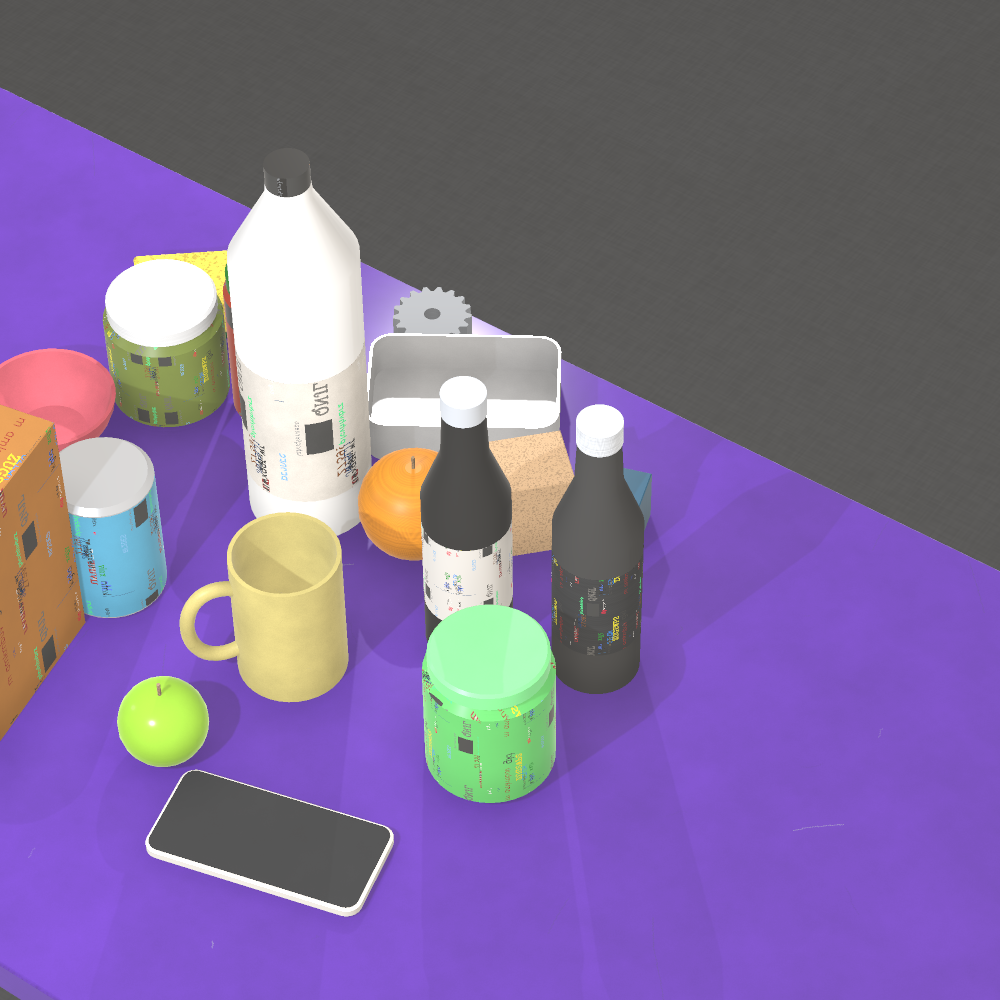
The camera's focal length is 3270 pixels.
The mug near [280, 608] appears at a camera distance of 7.0 ft.
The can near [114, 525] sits 7.1 ft from the camera.
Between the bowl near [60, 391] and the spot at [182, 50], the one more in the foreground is the bowl near [60, 391].
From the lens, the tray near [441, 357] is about 7.9 ft away.
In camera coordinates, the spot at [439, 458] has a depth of 6.9 ft.
